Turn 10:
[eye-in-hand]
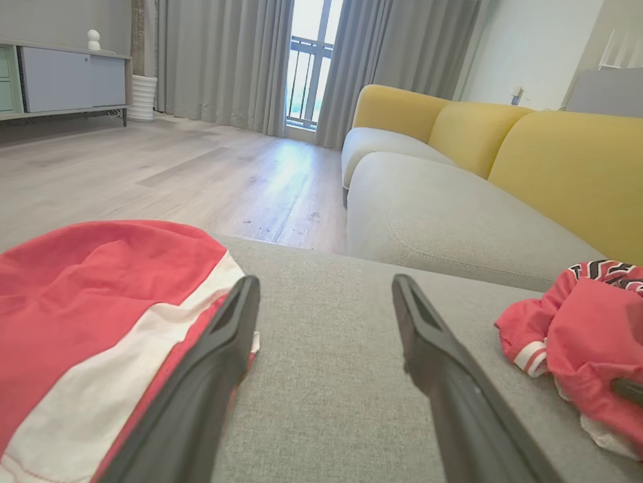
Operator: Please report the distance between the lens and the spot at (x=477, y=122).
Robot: About 181 cm.
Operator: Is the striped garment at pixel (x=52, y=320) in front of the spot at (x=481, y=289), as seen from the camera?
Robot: Yep.
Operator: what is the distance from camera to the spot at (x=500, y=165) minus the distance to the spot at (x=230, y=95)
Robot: About -201 cm.
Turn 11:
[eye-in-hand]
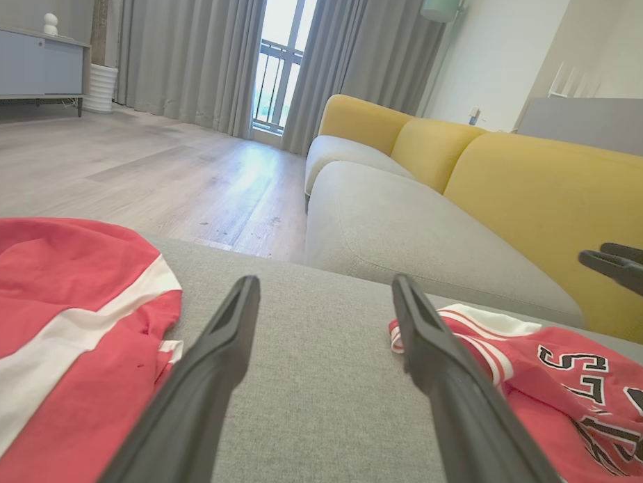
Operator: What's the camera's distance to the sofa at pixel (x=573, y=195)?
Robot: About 88 cm.
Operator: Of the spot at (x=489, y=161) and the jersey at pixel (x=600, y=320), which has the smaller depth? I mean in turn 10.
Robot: The jersey at pixel (x=600, y=320).
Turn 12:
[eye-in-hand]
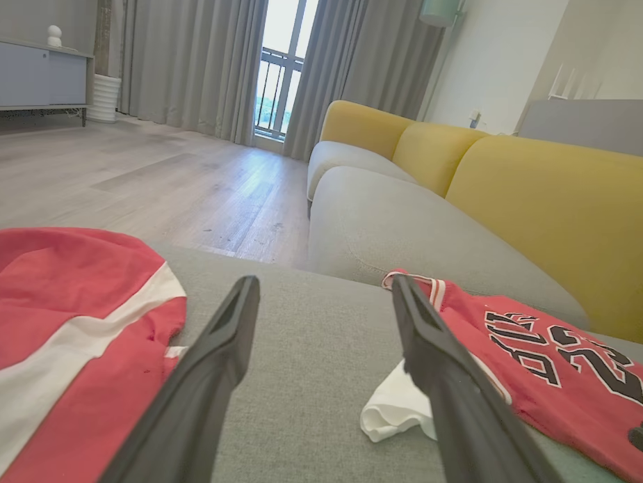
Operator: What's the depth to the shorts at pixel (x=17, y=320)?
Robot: About 20 cm.
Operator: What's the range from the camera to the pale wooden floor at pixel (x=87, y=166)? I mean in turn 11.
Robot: About 159 cm.
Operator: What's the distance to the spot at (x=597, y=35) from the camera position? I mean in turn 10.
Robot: About 152 cm.
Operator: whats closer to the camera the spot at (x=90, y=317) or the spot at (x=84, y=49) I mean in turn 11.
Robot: The spot at (x=90, y=317).
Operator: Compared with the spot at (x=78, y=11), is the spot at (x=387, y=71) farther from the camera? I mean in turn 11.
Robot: Yep.
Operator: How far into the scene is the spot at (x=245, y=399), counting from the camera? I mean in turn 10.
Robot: About 20 cm.
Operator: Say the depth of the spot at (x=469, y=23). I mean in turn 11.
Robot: About 273 cm.
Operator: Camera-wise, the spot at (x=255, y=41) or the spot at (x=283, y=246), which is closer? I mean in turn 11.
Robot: The spot at (x=283, y=246).
